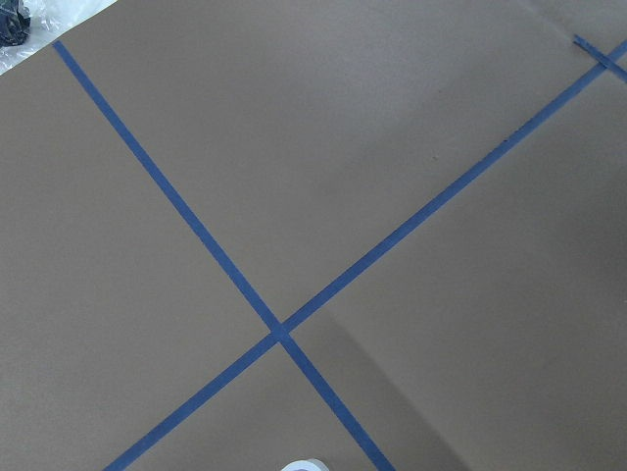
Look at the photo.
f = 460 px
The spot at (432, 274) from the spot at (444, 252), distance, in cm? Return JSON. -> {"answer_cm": 2.2}
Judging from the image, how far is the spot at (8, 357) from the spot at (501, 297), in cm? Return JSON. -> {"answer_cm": 40.8}
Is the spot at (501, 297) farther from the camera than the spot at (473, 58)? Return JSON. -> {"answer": false}
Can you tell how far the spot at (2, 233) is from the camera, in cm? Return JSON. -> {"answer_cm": 41.5}
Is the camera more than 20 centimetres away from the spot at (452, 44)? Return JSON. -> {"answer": true}
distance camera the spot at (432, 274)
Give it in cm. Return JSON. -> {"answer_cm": 37.7}
